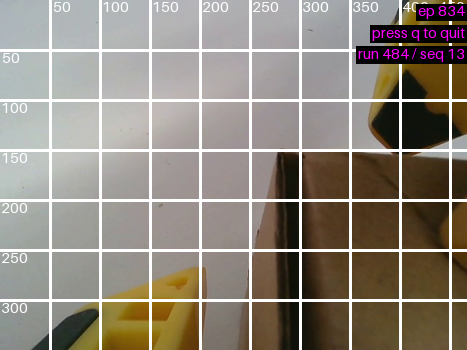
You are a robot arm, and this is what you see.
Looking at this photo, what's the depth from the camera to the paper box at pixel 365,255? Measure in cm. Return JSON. {"estimate_cm": 6.0}
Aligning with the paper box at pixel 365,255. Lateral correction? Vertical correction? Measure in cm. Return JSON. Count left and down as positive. {"left_cm": -2.7, "down_cm": -3.0}
